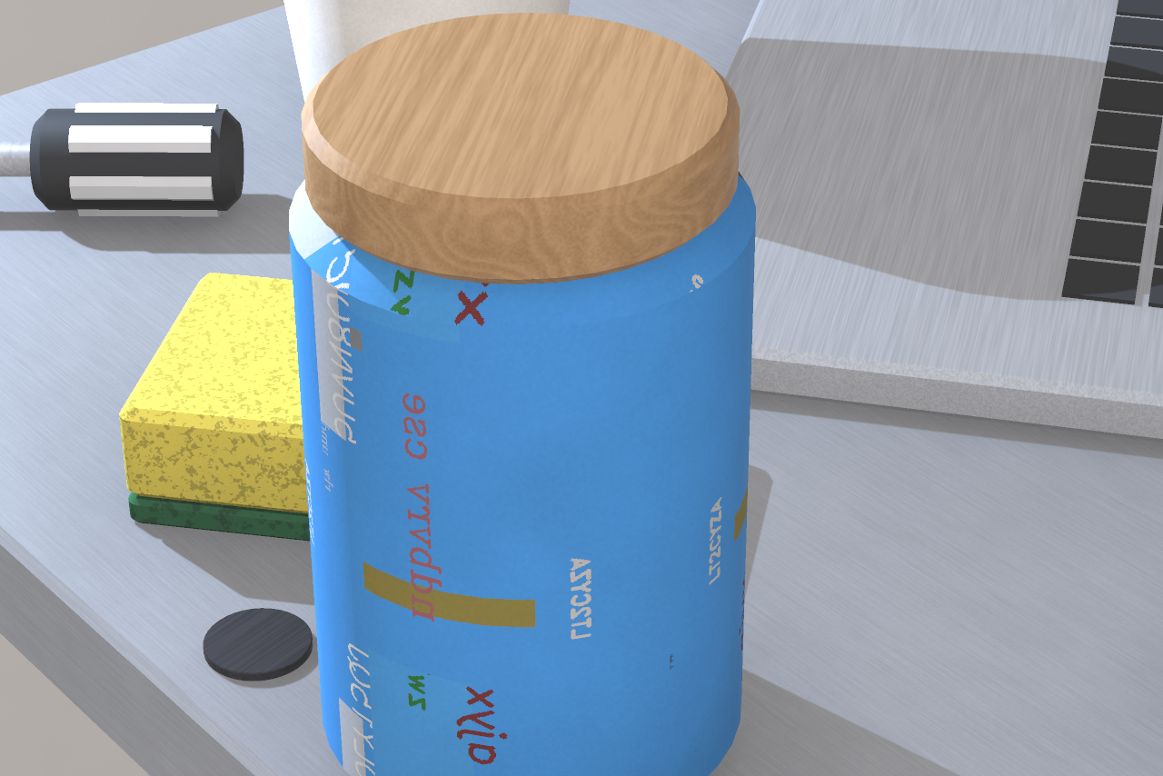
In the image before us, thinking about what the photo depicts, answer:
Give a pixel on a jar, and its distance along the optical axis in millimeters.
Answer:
(525, 399), 449 millimeters

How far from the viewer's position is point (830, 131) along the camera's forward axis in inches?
27.93

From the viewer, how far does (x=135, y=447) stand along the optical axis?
22.75 inches

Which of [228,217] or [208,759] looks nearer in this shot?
[208,759]

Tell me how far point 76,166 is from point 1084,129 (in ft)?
0.803

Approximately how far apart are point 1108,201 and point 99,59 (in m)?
0.480

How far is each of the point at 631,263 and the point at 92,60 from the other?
63.3 centimetres

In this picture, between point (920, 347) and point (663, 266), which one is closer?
point (663, 266)

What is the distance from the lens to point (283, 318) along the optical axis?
1.983 feet

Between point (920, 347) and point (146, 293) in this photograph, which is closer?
point (920, 347)

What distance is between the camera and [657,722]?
1.616ft

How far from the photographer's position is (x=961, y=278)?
0.648 m

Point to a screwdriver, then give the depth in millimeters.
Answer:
(133, 159), 684 millimeters

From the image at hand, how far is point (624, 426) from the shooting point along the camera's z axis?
0.457m

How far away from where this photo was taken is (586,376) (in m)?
0.449

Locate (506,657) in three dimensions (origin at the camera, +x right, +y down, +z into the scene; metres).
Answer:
(-0.012, 0.044, 0.476)

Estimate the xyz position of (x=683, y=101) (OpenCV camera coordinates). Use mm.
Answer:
(16, -46, 464)

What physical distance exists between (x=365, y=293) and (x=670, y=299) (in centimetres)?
4.8

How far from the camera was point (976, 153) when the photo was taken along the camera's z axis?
0.699 metres
